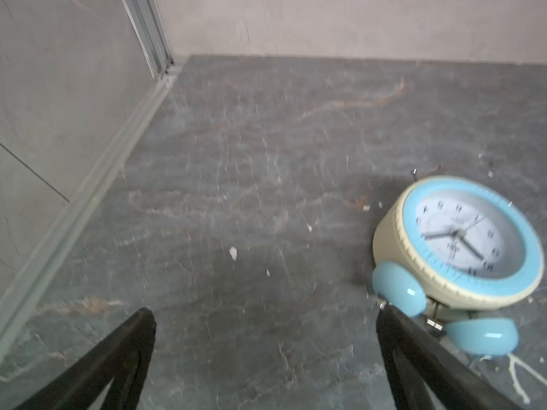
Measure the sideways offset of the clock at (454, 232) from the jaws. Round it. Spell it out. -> right five inches
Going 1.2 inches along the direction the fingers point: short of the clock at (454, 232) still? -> yep
